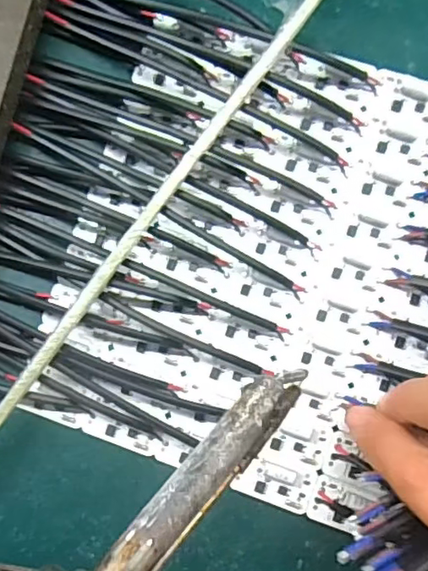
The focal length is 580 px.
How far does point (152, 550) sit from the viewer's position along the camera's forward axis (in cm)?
14.5

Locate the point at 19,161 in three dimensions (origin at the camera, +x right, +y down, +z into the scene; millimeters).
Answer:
(-90, -56, 275)

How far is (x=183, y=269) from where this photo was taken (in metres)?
0.267

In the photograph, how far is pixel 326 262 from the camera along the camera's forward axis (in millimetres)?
265

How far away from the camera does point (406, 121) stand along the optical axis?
278 millimetres

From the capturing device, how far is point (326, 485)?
24.3cm

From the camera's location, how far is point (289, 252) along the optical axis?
26.6 cm

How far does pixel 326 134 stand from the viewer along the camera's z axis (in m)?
0.278

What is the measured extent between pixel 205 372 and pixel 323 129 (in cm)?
12.2

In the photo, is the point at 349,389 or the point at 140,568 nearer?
the point at 140,568

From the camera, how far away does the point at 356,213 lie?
10.58 inches

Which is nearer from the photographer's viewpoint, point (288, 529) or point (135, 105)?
point (288, 529)

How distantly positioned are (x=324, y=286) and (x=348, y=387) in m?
0.045

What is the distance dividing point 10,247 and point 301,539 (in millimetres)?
185

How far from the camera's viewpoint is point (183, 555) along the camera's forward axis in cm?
24.1

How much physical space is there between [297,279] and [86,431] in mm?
116

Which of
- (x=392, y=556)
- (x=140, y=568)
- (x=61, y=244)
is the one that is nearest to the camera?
(x=140, y=568)

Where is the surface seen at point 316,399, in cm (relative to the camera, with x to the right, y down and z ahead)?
(4.4, 5.0, 25.0)

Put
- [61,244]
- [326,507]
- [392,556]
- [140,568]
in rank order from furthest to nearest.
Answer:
[61,244]
[326,507]
[392,556]
[140,568]

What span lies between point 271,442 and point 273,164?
12.5 cm

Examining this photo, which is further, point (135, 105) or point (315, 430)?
point (135, 105)

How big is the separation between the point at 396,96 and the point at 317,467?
168 mm

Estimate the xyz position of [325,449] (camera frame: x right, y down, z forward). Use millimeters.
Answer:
(48, 71, 246)
